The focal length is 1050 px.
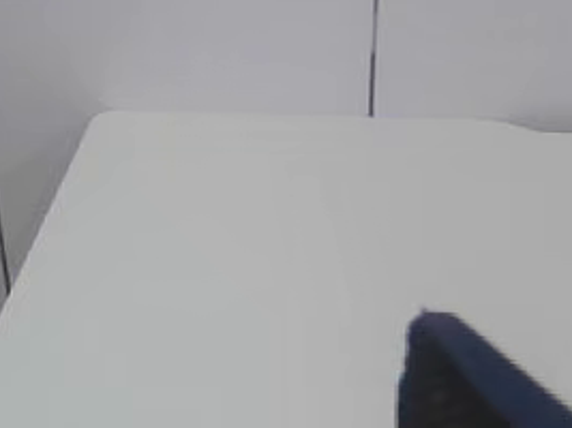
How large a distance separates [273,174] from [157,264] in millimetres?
177

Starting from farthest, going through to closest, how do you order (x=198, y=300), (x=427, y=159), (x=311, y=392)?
1. (x=427, y=159)
2. (x=198, y=300)
3. (x=311, y=392)

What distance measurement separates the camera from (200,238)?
887mm

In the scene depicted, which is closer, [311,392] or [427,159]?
[311,392]

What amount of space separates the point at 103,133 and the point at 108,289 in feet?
0.875

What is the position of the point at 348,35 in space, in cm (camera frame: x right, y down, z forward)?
(6.0, -17.3, 102.7)

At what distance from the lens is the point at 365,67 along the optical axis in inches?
41.17

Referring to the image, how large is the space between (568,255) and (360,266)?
16.2 centimetres

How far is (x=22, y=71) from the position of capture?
3.477ft

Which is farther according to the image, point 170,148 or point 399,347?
point 170,148

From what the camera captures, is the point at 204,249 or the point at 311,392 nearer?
the point at 311,392

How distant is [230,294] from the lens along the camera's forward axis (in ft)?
2.695

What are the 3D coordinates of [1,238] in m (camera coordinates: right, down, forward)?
(-0.323, 0.030, 1.179)

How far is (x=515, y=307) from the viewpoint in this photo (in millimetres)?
819

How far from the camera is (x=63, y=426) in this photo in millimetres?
694

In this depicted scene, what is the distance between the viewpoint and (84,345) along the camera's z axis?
0.764m

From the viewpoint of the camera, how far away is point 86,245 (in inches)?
34.40

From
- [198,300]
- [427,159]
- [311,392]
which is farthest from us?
[427,159]

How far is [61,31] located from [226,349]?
1.403ft

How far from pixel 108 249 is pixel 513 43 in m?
0.437

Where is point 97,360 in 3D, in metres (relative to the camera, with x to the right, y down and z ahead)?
(-0.134, 0.104, 0.751)

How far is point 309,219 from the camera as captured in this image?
3.005ft

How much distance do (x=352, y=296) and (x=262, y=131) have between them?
10.94 inches
